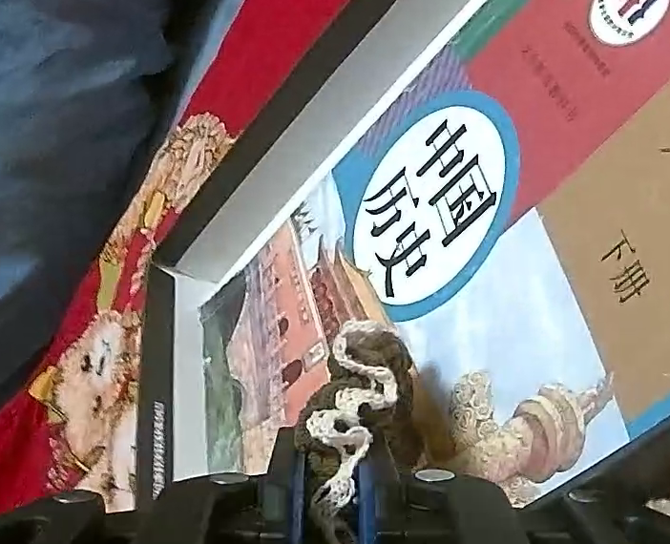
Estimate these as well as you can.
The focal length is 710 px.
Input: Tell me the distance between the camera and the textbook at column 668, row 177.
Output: 161 mm.
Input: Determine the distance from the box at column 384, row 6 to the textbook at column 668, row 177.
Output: 150 mm.
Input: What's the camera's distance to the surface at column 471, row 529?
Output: 83 mm.
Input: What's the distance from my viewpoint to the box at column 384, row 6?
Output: 270 mm.
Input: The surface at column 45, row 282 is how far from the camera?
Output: 592 mm.
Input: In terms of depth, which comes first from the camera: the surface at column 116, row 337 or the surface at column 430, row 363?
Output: The surface at column 430, row 363.
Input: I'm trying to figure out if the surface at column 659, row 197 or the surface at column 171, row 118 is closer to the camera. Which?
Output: The surface at column 659, row 197.
